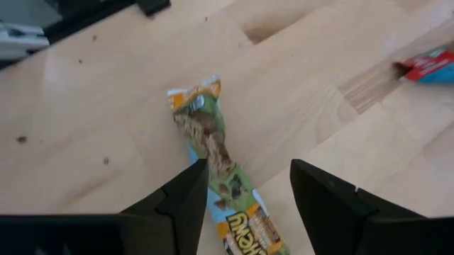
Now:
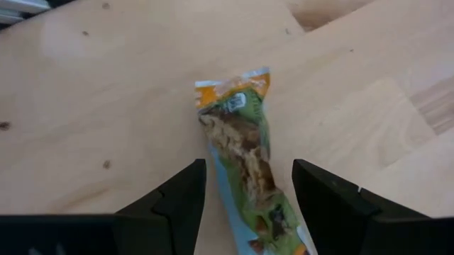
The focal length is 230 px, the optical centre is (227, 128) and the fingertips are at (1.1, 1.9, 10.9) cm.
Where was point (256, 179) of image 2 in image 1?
[215, 156]
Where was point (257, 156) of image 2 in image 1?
[214, 139]
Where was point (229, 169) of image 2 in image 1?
[197, 152]
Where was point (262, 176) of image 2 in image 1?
[219, 153]
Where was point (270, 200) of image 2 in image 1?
[228, 171]
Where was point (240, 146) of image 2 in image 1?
[203, 134]
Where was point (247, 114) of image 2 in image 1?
[205, 110]
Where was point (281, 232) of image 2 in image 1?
[239, 193]
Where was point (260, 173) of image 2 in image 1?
[218, 151]
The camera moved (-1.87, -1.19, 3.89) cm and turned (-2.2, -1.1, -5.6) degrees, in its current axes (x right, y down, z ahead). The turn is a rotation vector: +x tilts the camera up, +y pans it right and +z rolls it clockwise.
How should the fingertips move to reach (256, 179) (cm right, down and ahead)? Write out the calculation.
Match in image 1: (215, 156)
Lens distortion: small
Corrected for the turn = (215, 156) rotated by (2.2, 1.1, 5.6) degrees = (217, 146)
Parallax in x = 217 − 256 = -39 px
Pixels from centre = 217 − 227 = -10 px
Depth = (focal length × move right − pixels from centre × move ahead) / parallax = (230 × (-1.87) − (-10) × 3.89) / (-39) = (-430.1 − (-38.9)) / (-39) = -391.2 / (-39) = 10.0 cm
Right of the camera = (x − centre x) × depth / focal length = (256 − 227) × 10.0 / 230 = 1.3 cm
Down from the camera = (y − centre y) × depth / focal length = (179 − 128) × 10.0 / 230 = 2.2 cm
From the fingertips = (right, down, depth) − fingertips = (1.3, 2.2, 10.0) − (1.1, 1.9, 10.9) = (0.2, 0.3, -0.9) cm
Between the fingers? yes
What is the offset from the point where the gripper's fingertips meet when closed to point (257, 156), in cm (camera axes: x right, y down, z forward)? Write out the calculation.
Match in image 1: (214, 139)
Lens distortion: small
Corrected for the turn = (214, 139) rotated by (2.2, 1.1, 5.6) degrees = (218, 129)
Parallax in x = 218 − 257 = -39 px
Pixels from centre = 218 − 227 = -9 px
Depth = (focal length × move right − pixels from centre × move ahead) / parallax = (230 × (-1.87) − (-9) × 3.89) / (-39) = (-430.1 − (-35.01)) / (-39) = -395.09 / (-39) = 10.1 cm
Right of the camera = (x − centre x) × depth / focal length = (257 − 227) × 10.1 / 230 = 1.3 cm
Down from the camera = (y − centre y) × depth / focal length = (156 − 128) × 10.1 / 230 = 1.2 cm
From the fingertips = (right, down, depth) − fingertips = (1.3, 1.2, 10.1) − (1.1, 1.9, 10.9) = (0.2, -0.7, -0.8) cm
Between the fingers? yes
